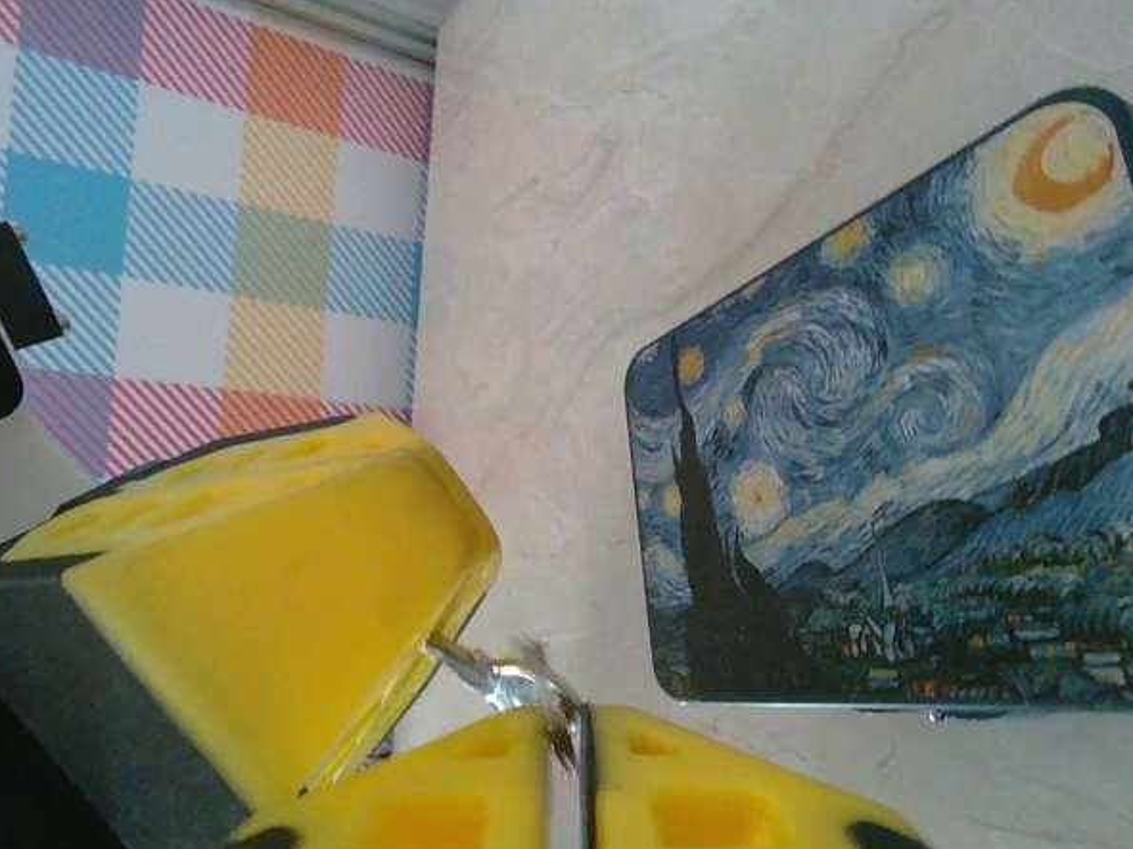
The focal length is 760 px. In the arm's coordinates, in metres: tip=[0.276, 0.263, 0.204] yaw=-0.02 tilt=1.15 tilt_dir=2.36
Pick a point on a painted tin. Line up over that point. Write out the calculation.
Painted tin: pixel (909, 422)
Spot straight below the gripper: (568, 744)
Error right in the picture ≈ -0.024 m (as if seen from straight overhead; perspective puts the point's pixel right of the landing spot)
Error up in the picture ≈ 0.064 m
Picture right, in the arm's axes = (cos(yaw), sin(yaw)) = (cos(-0.02), sin(-0.02)) = (1.000, -0.020)
Picture up, in the arm's axes = (-sin(yaw), cos(yaw)) = (0.020, 1.000)
Move = error right × picture right + error up × picture up = -0.024 × (1.000, -0.020) + 0.064 × (0.020, 1.000) = (-0.023, 0.064) m
Target = tip + move = (0.276, 0.263) + (-0.023, 0.064) = (0.253, 0.327) m
Distance to move = √((-0.023)² + 0.064²) = 0.068 m
Lined up before moving (within 0.02 m)? 0.068 ≥ 0.02, so no
